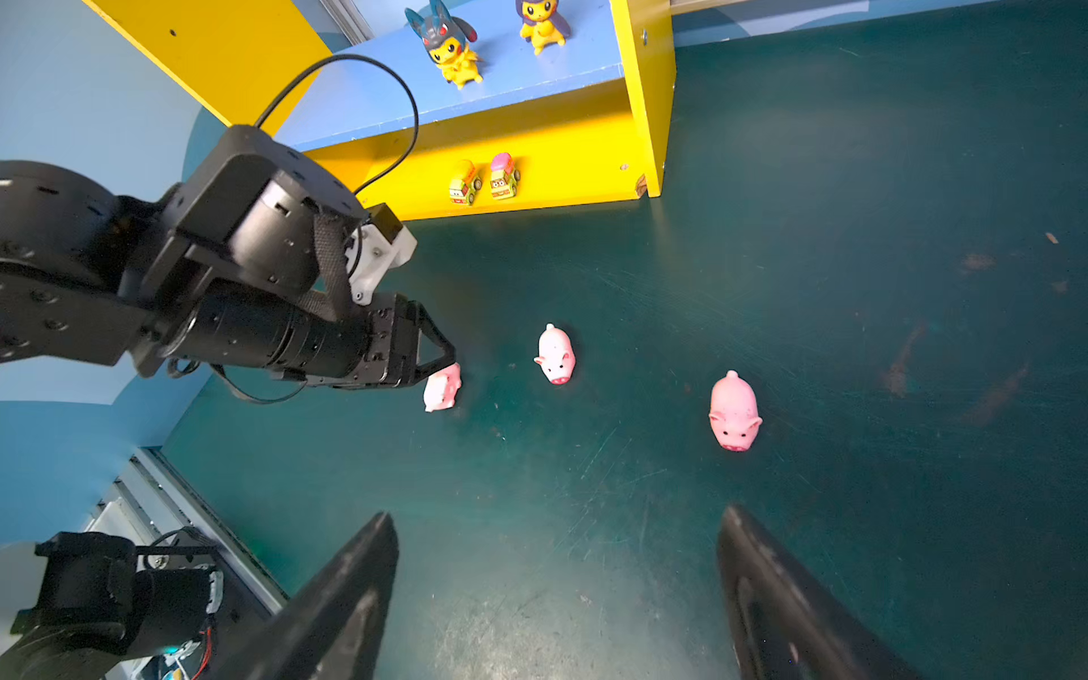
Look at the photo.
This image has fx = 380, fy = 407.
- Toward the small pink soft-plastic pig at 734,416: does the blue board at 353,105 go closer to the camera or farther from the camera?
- closer
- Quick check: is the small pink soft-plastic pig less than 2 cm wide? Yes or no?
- no
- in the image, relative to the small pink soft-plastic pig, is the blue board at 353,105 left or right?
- left
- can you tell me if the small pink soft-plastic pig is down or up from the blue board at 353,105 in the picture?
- down
